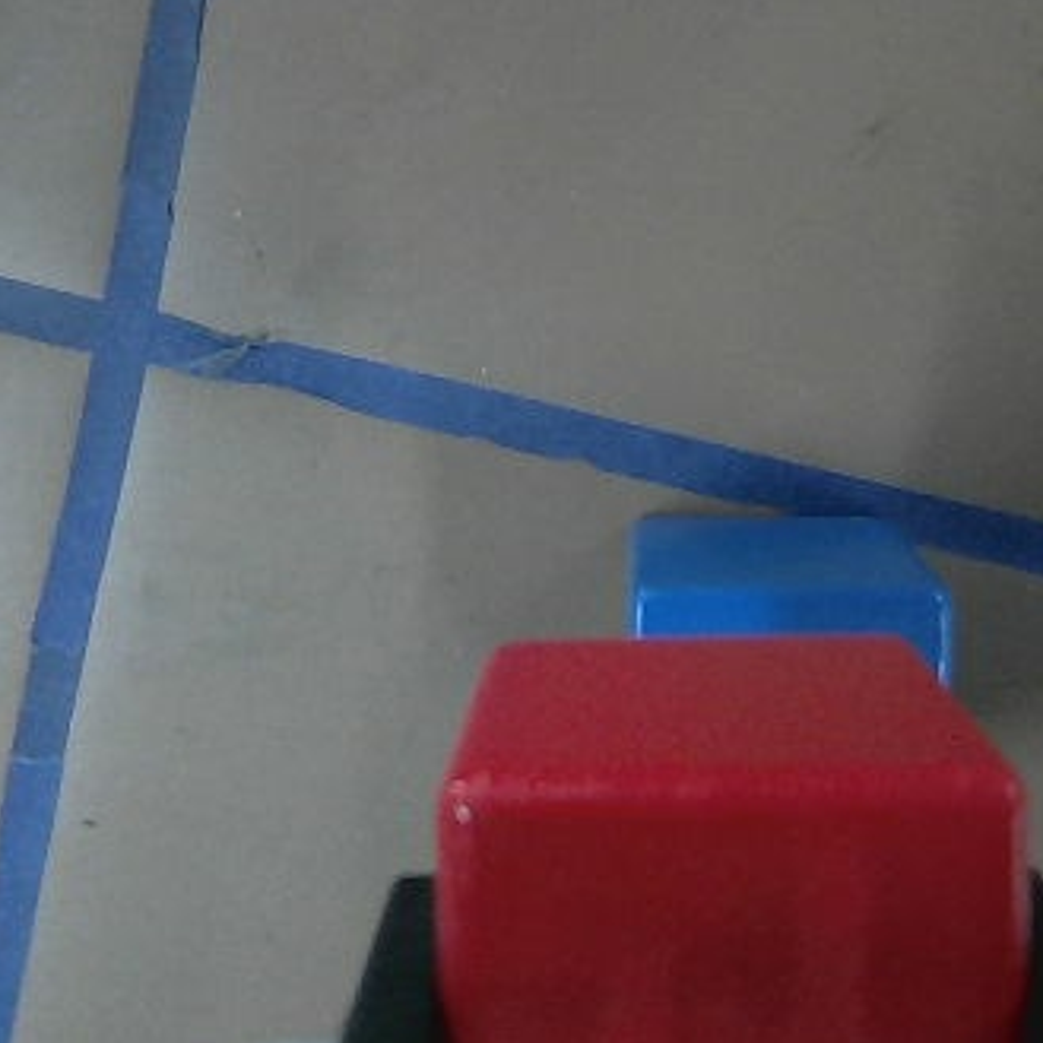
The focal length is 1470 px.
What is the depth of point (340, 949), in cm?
28.7
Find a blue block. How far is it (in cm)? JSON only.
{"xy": [705, 575], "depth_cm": 23.4}
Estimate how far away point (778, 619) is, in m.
0.225
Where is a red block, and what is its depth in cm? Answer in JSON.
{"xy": [733, 886], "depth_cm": 12.6}
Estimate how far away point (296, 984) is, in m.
0.288
